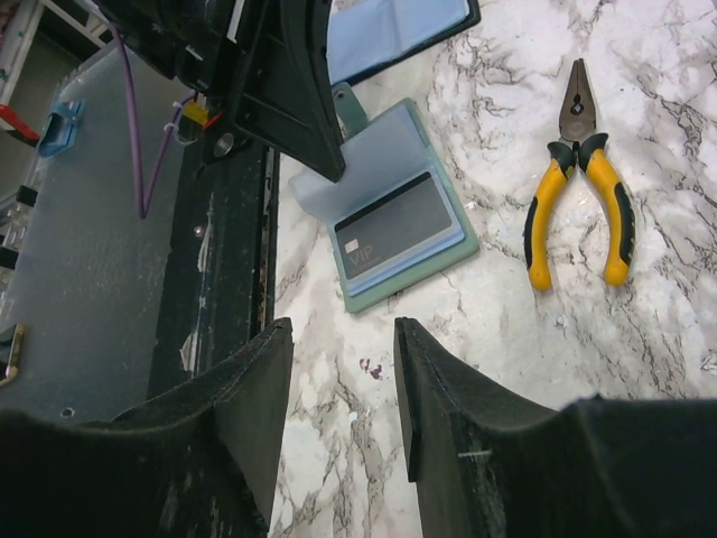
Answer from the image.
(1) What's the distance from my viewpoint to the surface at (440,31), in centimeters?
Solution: About 37.1 centimeters
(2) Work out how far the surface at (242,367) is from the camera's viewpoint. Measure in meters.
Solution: About 0.102 meters
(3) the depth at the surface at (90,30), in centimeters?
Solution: About 224.3 centimeters
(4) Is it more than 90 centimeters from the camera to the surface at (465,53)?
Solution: No
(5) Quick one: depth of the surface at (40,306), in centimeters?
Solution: About 59.1 centimeters
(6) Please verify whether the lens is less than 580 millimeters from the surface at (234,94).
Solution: Yes
